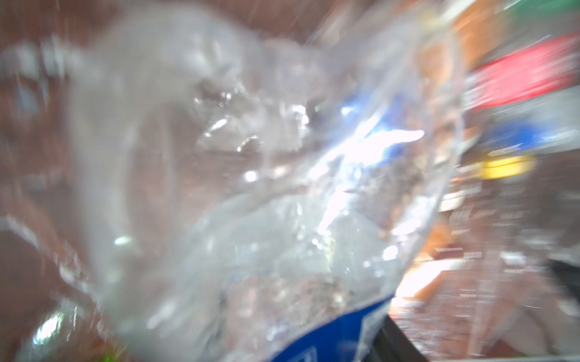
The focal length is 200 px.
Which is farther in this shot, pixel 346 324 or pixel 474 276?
pixel 474 276

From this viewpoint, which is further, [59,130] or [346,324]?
[59,130]

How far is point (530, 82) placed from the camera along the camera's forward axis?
0.145 metres

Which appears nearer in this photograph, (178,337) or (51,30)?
(51,30)

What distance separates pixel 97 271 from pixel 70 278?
0.062ft

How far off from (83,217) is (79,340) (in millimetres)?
102

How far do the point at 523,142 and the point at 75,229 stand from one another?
1.191ft

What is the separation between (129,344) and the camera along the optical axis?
0.582 feet

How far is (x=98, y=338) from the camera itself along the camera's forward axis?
17.1cm

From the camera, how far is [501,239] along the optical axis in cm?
25.6

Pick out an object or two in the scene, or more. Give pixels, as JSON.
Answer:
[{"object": "blue-capped clear bottle", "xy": [251, 188]}]

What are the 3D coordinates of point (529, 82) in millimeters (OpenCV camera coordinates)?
(172, -66, 146)

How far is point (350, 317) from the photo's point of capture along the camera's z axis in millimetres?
70

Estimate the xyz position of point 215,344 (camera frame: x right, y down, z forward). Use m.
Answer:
(-0.028, 0.059, 0.078)

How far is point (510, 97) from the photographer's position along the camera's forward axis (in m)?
0.152

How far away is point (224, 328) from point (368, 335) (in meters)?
0.054

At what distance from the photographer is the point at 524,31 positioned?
0.140 m

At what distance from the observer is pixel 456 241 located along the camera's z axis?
239 mm
